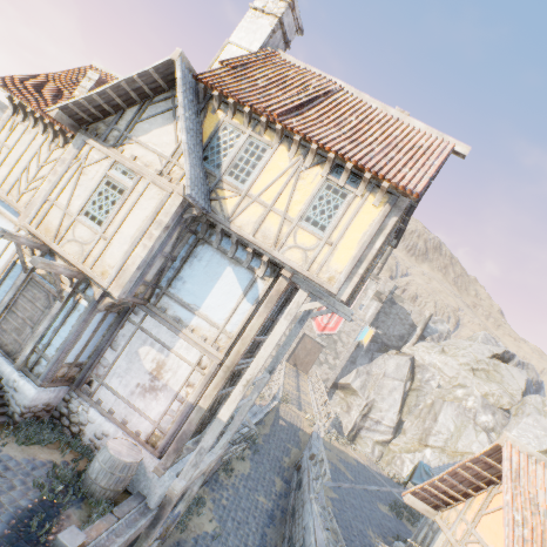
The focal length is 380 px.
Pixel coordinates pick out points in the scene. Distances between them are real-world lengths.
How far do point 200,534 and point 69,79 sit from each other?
56.0ft

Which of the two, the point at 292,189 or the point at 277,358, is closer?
the point at 292,189

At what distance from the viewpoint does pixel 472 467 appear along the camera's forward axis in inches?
342

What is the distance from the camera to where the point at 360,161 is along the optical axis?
362 inches

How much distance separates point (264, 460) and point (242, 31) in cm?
1852

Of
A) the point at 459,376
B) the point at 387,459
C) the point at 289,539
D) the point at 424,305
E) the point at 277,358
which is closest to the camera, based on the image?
the point at 277,358

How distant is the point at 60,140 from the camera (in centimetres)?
1261

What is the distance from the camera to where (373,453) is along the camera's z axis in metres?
38.2

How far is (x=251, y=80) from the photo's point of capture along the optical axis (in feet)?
36.1

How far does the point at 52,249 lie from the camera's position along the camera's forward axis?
34.6 ft

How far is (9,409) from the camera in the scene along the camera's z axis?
9.58m

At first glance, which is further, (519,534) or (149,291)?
(149,291)

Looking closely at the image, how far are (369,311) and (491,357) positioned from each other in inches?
639

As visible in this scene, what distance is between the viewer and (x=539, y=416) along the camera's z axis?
109 feet

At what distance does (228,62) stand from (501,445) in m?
12.2

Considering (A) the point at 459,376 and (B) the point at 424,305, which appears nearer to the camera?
(A) the point at 459,376

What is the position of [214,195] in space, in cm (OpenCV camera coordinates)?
(-152, -205, 1015)

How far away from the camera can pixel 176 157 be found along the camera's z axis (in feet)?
33.5

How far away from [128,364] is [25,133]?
880cm

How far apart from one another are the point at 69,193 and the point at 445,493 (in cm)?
1295

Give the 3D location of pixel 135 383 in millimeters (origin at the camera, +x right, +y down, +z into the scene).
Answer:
(-3667, 2968, 10298)

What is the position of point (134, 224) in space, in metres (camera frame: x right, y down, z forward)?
(-3.50, -1.23, 9.89)

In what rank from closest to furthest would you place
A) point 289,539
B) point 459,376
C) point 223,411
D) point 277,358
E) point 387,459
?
point 223,411 → point 277,358 → point 289,539 → point 387,459 → point 459,376
